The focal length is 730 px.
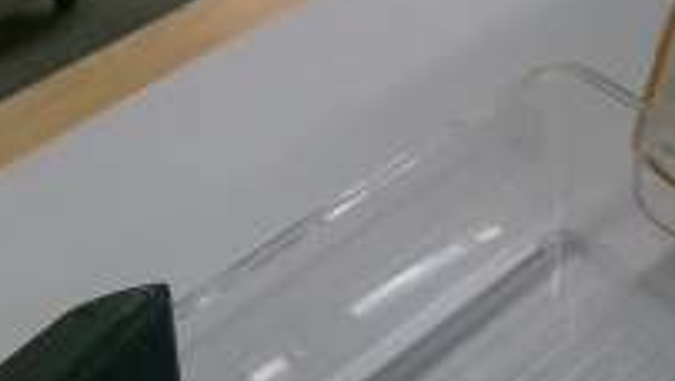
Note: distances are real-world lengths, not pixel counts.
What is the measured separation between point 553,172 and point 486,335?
8.3 cm

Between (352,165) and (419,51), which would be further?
(419,51)

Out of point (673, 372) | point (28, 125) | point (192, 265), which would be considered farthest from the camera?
point (28, 125)

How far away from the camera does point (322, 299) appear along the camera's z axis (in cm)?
27.6

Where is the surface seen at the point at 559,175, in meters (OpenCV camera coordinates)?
(0.091, -0.006, 0.291)

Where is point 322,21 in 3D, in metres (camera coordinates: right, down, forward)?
(-0.007, -0.091, 0.413)

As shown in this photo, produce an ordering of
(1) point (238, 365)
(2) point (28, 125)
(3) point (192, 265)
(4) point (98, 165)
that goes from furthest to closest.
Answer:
(2) point (28, 125)
(4) point (98, 165)
(3) point (192, 265)
(1) point (238, 365)

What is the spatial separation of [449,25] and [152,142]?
0.528ft

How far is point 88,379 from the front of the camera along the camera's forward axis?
0.242 feet

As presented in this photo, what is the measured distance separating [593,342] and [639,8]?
0.653 feet

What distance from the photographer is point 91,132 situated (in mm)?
390

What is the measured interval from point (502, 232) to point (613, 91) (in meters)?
0.08

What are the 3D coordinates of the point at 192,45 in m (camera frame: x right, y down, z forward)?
(-0.085, -0.086, 0.462)

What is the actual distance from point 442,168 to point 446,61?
75mm

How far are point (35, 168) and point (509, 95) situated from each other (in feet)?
0.84

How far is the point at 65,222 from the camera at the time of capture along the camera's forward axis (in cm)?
34.5

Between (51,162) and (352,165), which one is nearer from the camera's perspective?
(352,165)

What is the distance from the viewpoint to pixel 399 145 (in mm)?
327

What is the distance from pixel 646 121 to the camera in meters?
0.20

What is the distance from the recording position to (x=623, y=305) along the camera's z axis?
0.787 feet

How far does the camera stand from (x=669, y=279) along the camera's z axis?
9.52 inches

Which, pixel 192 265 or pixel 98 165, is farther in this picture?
pixel 98 165

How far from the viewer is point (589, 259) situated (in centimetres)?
25.7
